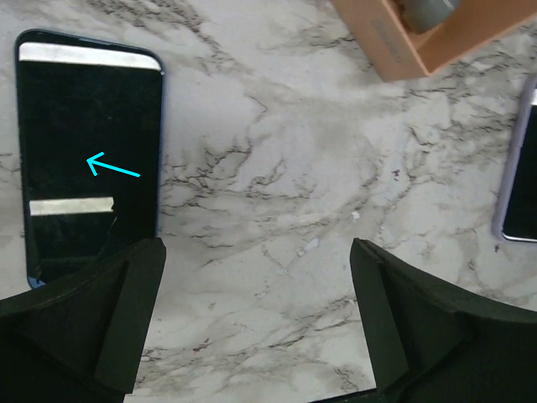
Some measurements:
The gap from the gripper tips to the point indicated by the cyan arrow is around 0.110 m.
